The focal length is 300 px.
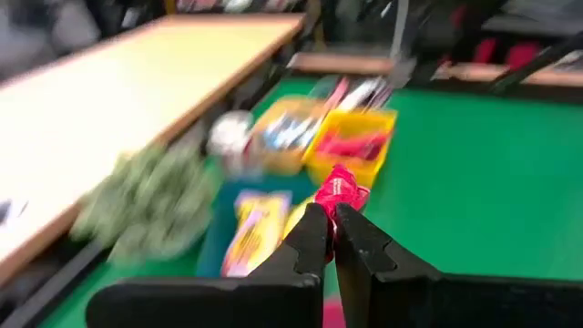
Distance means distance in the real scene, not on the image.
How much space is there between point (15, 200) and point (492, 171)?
2.564 feet

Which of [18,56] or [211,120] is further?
[18,56]

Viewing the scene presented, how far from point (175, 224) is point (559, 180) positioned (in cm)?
53.3

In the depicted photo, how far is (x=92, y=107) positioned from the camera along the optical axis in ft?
2.555

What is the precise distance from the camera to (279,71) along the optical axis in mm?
828

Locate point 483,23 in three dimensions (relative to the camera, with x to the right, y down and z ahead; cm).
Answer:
(55.5, -42.2, 85.5)

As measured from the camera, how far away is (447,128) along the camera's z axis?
1.841 ft

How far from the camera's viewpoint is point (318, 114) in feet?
1.834

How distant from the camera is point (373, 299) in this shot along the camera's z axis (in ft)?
0.200

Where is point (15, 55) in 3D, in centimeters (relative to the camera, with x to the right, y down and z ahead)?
(-251.0, -101.2, 264.0)

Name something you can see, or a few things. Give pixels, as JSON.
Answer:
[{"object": "red candy", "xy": [340, 190]}]

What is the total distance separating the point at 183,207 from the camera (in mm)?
324

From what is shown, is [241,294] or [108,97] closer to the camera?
[241,294]

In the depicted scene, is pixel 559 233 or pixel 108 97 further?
pixel 108 97

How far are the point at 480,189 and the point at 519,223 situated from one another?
70 millimetres

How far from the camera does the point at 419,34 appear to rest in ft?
1.953

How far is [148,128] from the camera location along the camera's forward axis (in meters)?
0.652

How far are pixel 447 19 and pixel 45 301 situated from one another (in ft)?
2.553
